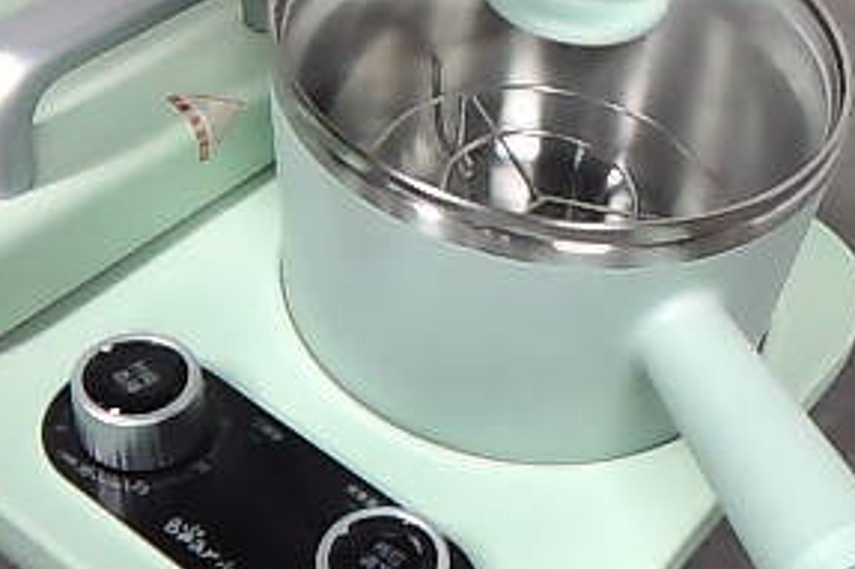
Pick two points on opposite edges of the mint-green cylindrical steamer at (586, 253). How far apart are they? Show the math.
True size ~ 14.6 cm
Endpoints: (284, 283), (802, 232)
Size in pixels = sqrt((802 - 284)**2 + (283 - 232)**2) = 521 px
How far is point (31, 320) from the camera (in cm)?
38.4
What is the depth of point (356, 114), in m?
0.359
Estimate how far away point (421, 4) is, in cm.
36.9
